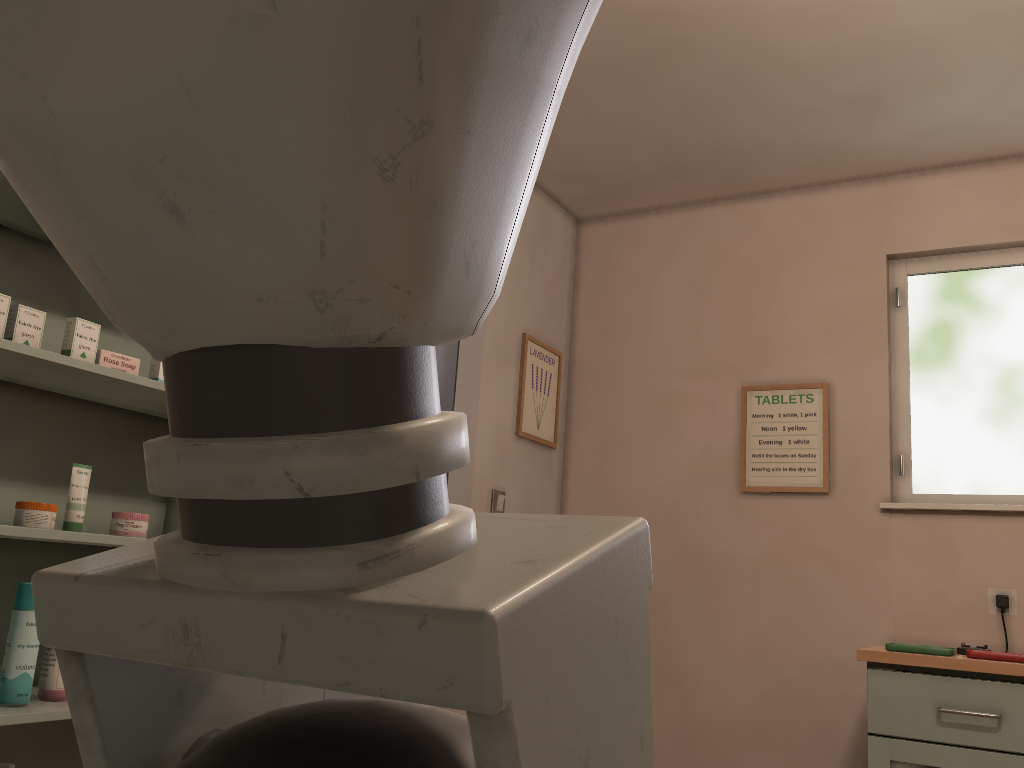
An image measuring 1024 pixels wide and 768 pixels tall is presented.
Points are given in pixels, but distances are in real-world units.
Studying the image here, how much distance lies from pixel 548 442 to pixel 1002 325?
64.55 inches

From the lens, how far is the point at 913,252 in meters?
3.23

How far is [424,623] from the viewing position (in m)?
0.19

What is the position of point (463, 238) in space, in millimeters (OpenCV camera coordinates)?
(-12, -35, 220)

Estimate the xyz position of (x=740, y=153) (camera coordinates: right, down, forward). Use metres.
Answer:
(0.804, -0.811, 3.241)

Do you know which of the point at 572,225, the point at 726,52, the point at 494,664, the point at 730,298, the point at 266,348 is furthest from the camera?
the point at 572,225

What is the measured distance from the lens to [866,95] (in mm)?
2819

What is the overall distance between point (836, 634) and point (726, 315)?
1.21 meters

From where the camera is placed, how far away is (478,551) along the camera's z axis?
236mm

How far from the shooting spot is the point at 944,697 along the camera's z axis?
7.892 ft

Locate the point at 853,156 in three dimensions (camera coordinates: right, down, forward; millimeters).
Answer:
(1188, -791, 3204)

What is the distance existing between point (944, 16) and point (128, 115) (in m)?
2.69

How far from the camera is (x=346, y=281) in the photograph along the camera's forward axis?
0.20 m

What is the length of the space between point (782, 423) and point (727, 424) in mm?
204

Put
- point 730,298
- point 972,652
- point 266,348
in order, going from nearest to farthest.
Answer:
1. point 266,348
2. point 972,652
3. point 730,298

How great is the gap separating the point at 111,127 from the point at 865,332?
10.916ft

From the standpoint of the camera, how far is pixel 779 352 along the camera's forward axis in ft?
11.09

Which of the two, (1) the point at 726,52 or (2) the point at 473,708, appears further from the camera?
(1) the point at 726,52

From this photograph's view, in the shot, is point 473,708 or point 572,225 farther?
point 572,225

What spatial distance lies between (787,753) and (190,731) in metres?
3.17

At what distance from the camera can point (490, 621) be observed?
0.18 metres

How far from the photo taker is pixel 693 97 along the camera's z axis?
9.514ft

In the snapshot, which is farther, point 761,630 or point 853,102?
point 761,630
